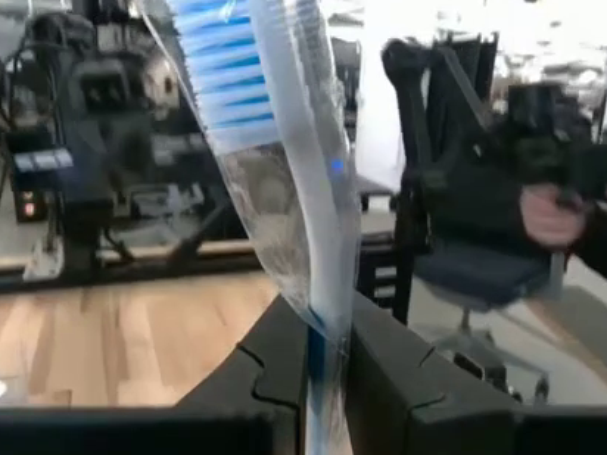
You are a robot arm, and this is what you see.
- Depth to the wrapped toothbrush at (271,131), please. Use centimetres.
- ~7.6 centimetres
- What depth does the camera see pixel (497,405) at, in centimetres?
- ~5.9 centimetres
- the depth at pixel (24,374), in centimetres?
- ~47.8 centimetres
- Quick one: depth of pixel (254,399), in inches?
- ~2.3 inches
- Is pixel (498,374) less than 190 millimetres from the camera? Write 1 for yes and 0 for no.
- 0
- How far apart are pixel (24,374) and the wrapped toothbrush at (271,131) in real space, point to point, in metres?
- ~0.521 metres
